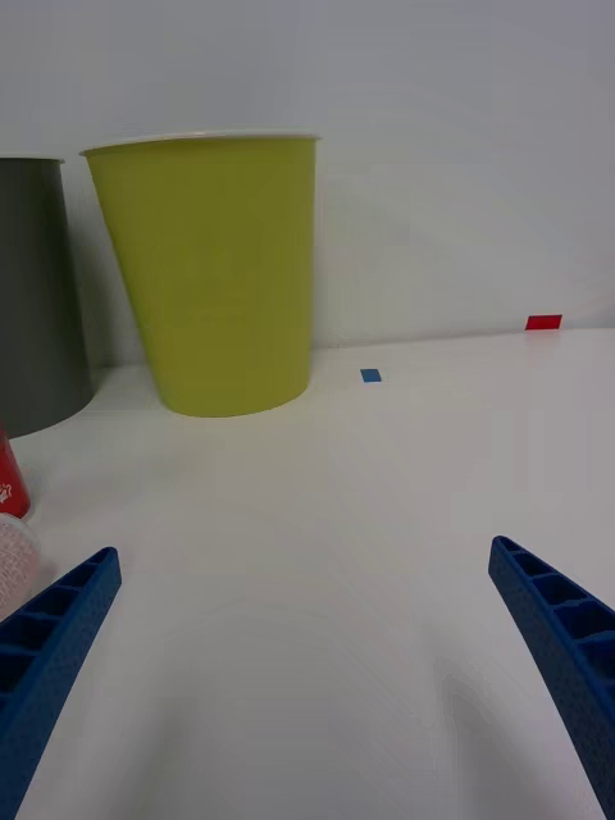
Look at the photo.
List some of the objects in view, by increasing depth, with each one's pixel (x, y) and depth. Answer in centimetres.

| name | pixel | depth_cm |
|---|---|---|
| yellow-green bucket | [212, 235] | 38.6 |
| dark gray bucket | [45, 373] | 45.6 |

